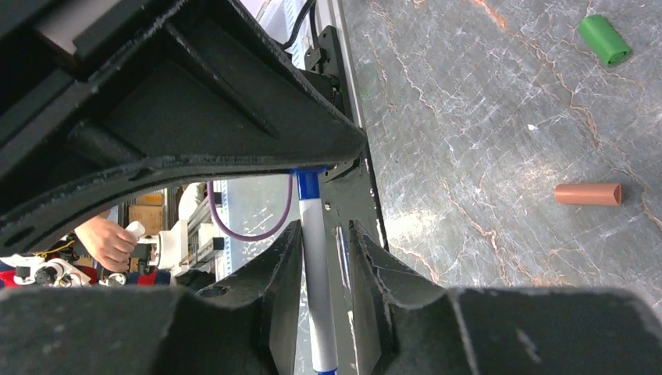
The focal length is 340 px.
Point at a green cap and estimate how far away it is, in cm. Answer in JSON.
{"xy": [607, 44], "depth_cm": 19.0}
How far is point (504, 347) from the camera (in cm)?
3.1
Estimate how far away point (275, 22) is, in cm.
59.7
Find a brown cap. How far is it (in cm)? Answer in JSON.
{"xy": [599, 194], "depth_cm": 18.9}
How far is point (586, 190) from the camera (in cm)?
19.5
